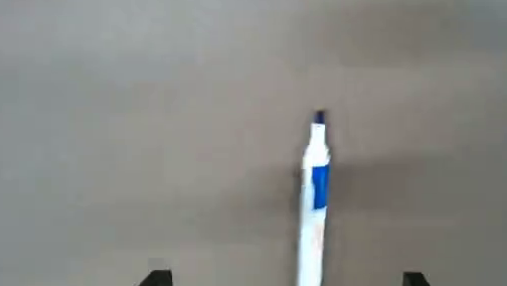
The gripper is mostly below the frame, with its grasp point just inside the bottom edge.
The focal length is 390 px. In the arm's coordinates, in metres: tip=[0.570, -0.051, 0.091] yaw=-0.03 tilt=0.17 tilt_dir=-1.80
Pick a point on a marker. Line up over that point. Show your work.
Marker: pixel (312, 216)
Going straight down, the gripper lands at: (304, 194)
Error right in the picture ≈ 0.005 m
Error up in the picture ≈ -0.015 m
Picture right, in the arm's axes = (cos(yaw), sin(yaw)) = (cos(-0.03), sin(-0.03)) = (1.000, -0.030)
Picture up, in the arm's axes = (-sin(yaw), cos(yaw)) = (0.030, 1.000)
Move = error right × picture right + error up × picture up = 0.005 × (1.000, -0.030) + (-0.015) × (0.030, 1.000) = (0.005, -0.015) m
Target = tip + move = (0.570, -0.051) + (0.005, -0.015) = (0.575, -0.066) m
Distance to move = √(0.005² + (-0.015)²) = 0.016 m
Lined up before moving (within 0.02 m)? 0.016 < 0.02, so yes
